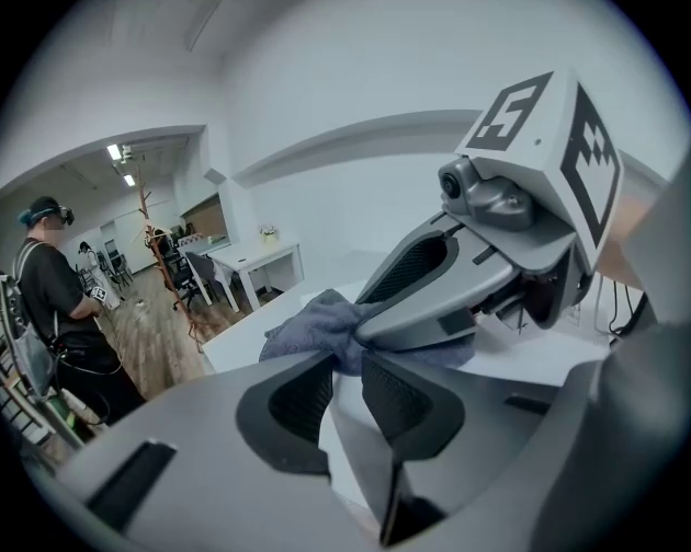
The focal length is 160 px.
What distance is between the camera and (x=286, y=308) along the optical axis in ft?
1.991

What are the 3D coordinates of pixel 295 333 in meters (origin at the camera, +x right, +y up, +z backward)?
(-0.034, -0.039, -0.107)

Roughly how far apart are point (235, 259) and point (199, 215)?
3461 millimetres

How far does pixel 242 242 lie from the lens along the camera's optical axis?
1.593m

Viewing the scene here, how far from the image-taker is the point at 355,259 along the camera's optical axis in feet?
3.210

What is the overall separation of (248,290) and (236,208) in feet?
3.438

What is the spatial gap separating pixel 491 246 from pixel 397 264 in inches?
2.76

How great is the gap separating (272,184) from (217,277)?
1176 mm

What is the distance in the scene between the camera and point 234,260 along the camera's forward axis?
1.127 meters

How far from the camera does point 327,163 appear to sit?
38.22 inches

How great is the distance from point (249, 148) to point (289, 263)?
113.0 centimetres

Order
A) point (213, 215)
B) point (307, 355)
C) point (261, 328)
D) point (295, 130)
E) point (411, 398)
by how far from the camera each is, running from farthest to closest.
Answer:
point (213, 215) → point (295, 130) → point (261, 328) → point (307, 355) → point (411, 398)

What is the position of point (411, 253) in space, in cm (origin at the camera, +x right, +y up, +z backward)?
(5.2, 1.8, -12.4)

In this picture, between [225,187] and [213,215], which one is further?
[213,215]

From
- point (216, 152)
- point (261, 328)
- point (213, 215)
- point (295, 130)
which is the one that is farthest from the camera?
point (213, 215)

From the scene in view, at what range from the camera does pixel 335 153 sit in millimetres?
913

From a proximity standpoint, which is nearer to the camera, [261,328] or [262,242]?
[261,328]

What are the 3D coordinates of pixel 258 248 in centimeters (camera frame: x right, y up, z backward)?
(-77.0, 24.5, -135.1)

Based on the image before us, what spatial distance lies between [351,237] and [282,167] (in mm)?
859

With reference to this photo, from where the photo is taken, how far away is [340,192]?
39.99 inches

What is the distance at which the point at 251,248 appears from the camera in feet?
4.530

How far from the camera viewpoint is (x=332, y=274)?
82.1 cm

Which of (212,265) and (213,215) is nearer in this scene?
(212,265)
